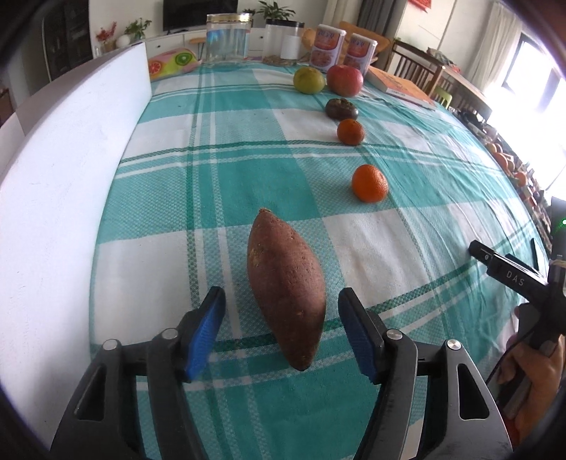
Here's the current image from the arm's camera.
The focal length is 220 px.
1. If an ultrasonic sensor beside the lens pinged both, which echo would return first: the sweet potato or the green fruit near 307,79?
The sweet potato.
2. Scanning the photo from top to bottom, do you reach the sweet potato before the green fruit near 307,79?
No.
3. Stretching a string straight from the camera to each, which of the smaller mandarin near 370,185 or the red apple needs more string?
The red apple.
